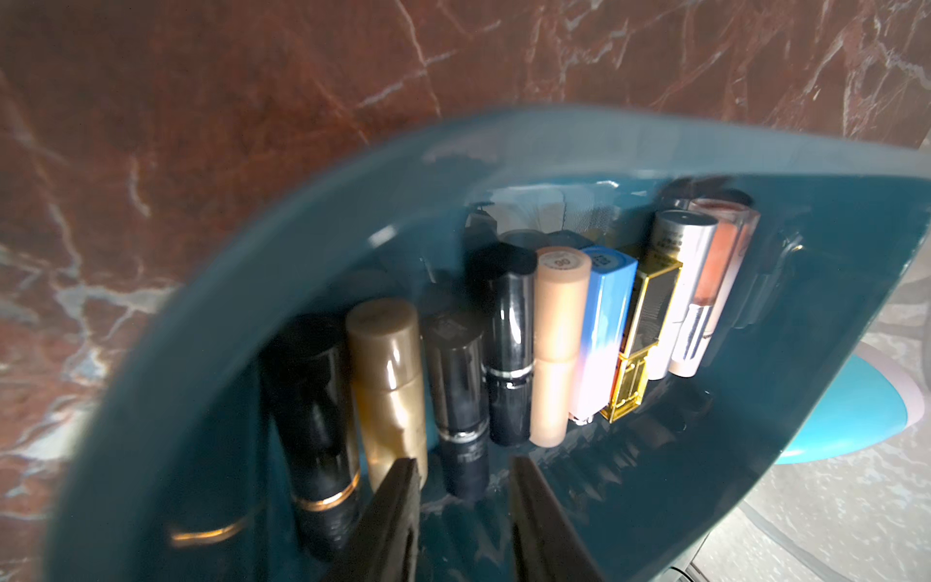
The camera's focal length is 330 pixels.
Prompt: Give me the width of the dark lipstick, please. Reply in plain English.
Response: Roughly 1.9cm.

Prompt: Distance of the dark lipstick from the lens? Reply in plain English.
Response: Its depth is about 11.0cm.

